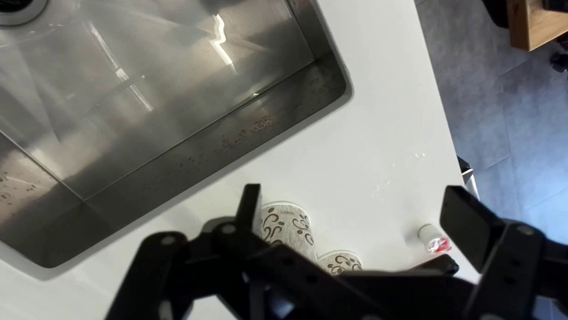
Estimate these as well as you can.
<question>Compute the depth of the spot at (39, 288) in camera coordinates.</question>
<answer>40 cm.</answer>
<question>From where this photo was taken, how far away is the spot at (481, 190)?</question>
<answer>173 cm.</answer>
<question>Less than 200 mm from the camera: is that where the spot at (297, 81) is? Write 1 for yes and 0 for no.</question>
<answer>0</answer>
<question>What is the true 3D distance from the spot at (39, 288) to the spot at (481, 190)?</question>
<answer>186 cm.</answer>
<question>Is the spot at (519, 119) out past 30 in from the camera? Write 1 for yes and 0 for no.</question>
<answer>1</answer>
